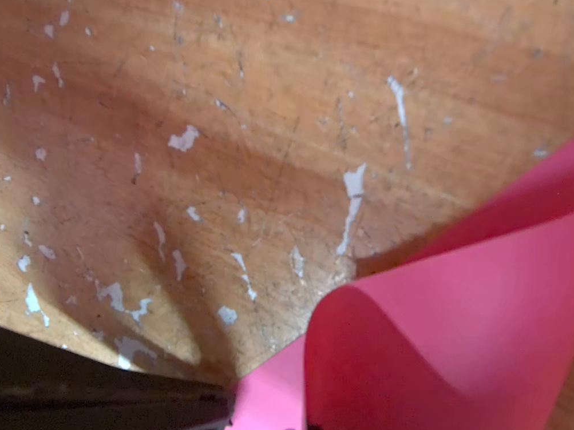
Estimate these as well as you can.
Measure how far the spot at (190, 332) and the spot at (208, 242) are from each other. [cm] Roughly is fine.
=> 3 cm.
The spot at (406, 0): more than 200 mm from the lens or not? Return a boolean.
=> False
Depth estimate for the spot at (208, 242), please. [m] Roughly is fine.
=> 0.12 m.
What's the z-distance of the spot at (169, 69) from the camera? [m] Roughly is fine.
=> 0.11 m.
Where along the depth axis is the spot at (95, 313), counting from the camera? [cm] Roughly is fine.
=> 14 cm.
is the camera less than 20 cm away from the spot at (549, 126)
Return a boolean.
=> True
